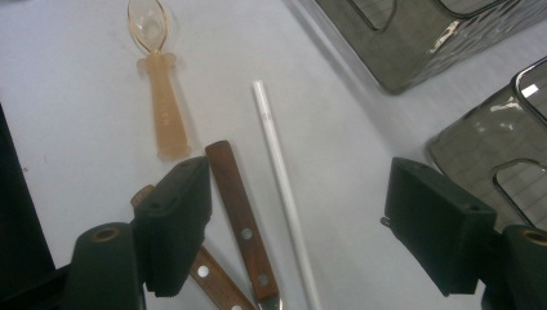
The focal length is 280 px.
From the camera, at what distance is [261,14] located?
23.0 cm

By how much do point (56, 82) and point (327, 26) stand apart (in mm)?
209

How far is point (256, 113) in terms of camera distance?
0.20m

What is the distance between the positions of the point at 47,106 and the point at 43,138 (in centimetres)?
2.5

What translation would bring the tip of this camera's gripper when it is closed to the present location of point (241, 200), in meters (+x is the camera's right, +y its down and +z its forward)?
(-0.028, 0.021, 0.058)

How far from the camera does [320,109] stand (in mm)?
204

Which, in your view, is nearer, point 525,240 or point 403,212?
point 525,240

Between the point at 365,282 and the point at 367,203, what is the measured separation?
0.157ft

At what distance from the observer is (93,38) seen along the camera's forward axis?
21.3cm

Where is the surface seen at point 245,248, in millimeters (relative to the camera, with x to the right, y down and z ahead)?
(-16, 54, 161)

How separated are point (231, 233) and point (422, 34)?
0.529 ft

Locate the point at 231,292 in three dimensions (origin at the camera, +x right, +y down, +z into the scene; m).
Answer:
(-0.023, 0.074, 0.151)

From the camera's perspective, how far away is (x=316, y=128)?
0.20 metres

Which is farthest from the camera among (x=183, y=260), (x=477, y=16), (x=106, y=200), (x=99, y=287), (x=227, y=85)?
(x=227, y=85)

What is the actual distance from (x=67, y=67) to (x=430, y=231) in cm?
24.6

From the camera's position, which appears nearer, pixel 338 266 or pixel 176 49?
pixel 338 266

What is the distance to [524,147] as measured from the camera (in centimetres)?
13.4

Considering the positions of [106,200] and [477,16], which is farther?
[106,200]

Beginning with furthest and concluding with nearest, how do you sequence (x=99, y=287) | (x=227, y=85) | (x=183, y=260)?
(x=227, y=85)
(x=183, y=260)
(x=99, y=287)

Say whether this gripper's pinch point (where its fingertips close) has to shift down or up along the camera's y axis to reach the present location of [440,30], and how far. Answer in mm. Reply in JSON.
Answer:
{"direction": "up", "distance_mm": 74}

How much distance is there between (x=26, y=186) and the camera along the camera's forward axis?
174 millimetres

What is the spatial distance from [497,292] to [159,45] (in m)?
0.23

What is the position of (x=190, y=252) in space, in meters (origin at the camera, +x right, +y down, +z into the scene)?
(-0.024, 0.028, 0.080)

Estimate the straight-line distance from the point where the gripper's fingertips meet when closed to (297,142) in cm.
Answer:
8.4

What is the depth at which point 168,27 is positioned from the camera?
22.0 centimetres

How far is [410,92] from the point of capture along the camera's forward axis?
0.700ft

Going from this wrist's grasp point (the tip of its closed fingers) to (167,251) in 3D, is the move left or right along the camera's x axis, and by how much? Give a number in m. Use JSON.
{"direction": "left", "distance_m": 0.034}
